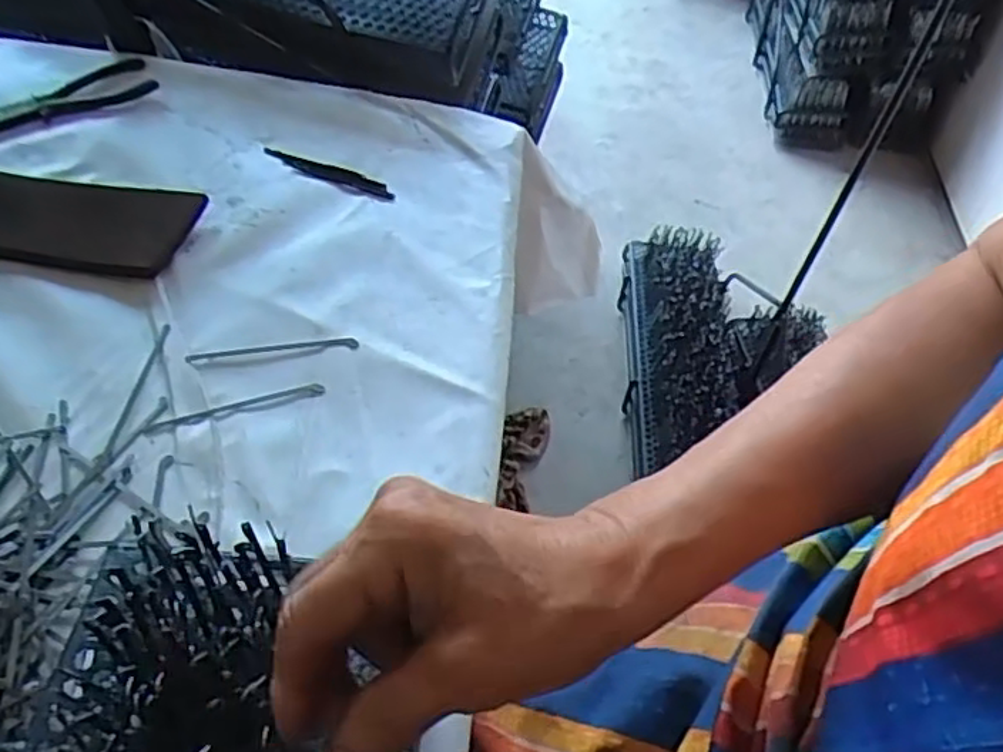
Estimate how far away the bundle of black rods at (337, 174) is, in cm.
67.4
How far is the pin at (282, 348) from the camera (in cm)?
54.3
